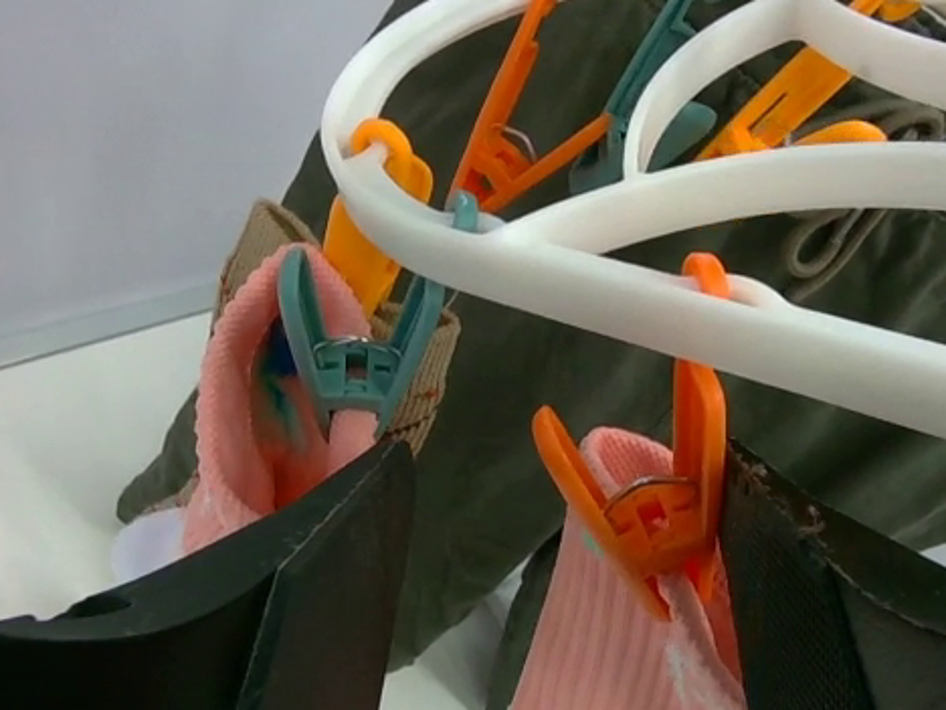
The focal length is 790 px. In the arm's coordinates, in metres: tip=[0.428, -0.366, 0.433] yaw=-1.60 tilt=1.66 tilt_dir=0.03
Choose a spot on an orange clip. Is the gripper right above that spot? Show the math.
Orange clip: pixel (657, 526)
Going straight down, the gripper lands at: (554, 458)
Error right in the image ≈ 0.016 m
Error up in the image ≈ -0.015 m
Image right, in the arm's axes = (cos(yaw), sin(yaw)) = (cos(-1.60), sin(-1.60)) = (-0.029, -1.000)
Image up, in the arm's axes = (-sin(yaw), cos(yaw)) = (1.000, -0.029)
Move = error right × image right + error up × image up = 0.016 × (-0.029, -1.000) + (-0.015) × (1.000, -0.029) = (-0.015, -0.016) m
New position = tip + move = (0.428, -0.366) + (-0.015, -0.016) = (0.413, -0.382) m
Distance to move = √((-0.015)² + (-0.016)²) = 0.022 m
Lined up (within 0.02 m)? 0.022 ≥ 0.02, so no
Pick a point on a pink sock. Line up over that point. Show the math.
Pink sock: pixel (259, 466)
Going straight down, the gripper lands at: (554, 458)
Error right in the image ≈ -0.049 m
Error up in the image ≈ 0.003 m
Image right, in the arm's axes = (cos(yaw), sin(yaw)) = (cos(-1.60), sin(-1.60)) = (-0.029, -1.000)
Image up, in the arm's axes = (-sin(yaw), cos(yaw)) = (1.000, -0.029)
Move = error right × image right + error up × image up = -0.049 × (-0.029, -1.000) + 0.003 × (1.000, -0.029) = (0.004, 0.049) m
New position = tip + move = (0.428, -0.366) + (0.004, 0.049) = (0.432, -0.317) m
Distance to move = √(0.004² + 0.049²) = 0.049 m
Lined up before the move (within 0.02 m)? 0.049 ≥ 0.02, so no
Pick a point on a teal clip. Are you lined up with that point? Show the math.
Teal clip: pixel (348, 371)
Going straight down, the gripper lands at: (554, 458)
Error right in the image ≈ -0.039 m
Error up in the image ≈ 0.014 m
Image right, in the arm's axes = (cos(yaw), sin(yaw)) = (cos(-1.60), sin(-1.60)) = (-0.029, -1.000)
Image up, in the arm's axes = (-sin(yaw), cos(yaw)) = (1.000, -0.029)
Move = error right × image right + error up × image up = -0.039 × (-0.029, -1.000) + 0.014 × (1.000, -0.029) = (0.015, 0.039) m
New position = tip + move = (0.428, -0.366) + (0.015, 0.039) = (0.443, -0.327) m
Distance to move = √(0.015² + 0.039²) = 0.042 m
Lined up (within 0.02 m)? 0.042 ≥ 0.02, so no
